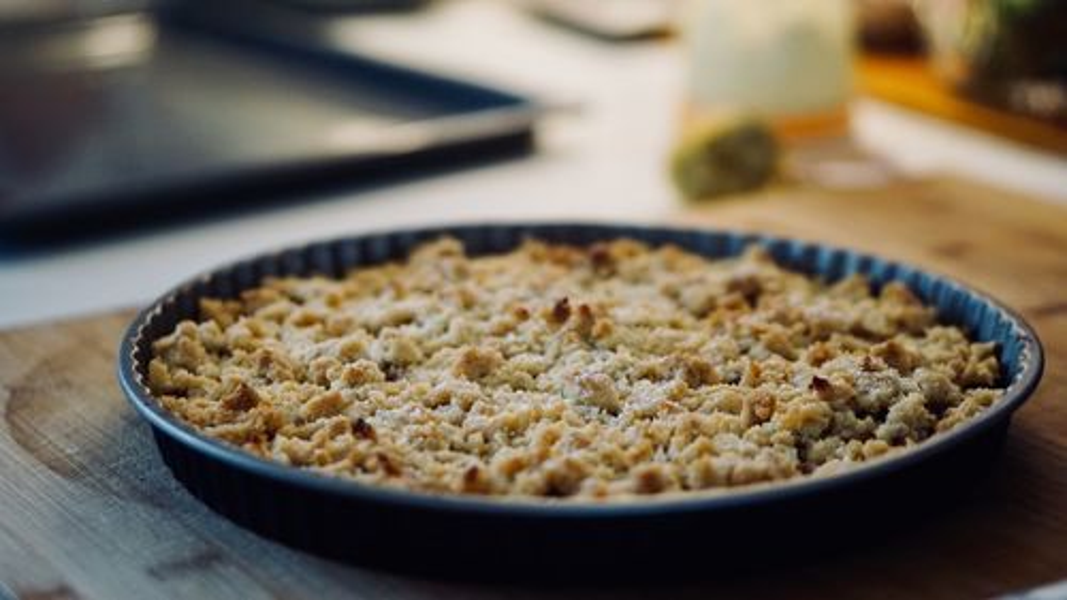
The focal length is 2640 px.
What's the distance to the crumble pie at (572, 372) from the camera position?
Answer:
about 84.8 cm
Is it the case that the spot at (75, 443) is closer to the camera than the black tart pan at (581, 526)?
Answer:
no
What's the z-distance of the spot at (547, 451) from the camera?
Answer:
about 78.5 cm
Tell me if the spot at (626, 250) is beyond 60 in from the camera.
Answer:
no
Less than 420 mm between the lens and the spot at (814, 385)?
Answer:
no
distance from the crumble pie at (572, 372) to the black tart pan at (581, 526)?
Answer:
about 12.6 cm
